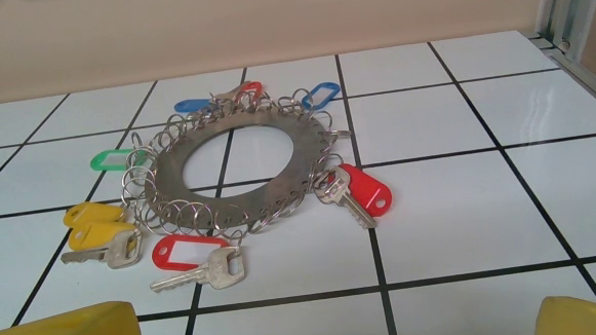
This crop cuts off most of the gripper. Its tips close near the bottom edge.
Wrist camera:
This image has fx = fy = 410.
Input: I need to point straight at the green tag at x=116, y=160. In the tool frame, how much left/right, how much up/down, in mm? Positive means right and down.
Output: -175, 66
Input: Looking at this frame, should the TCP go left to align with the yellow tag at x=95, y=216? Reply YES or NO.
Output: YES
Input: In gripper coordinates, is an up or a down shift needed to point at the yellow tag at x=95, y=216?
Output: down
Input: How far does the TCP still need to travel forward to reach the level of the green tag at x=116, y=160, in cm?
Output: 23
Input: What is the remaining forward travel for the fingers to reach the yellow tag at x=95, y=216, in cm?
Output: 16
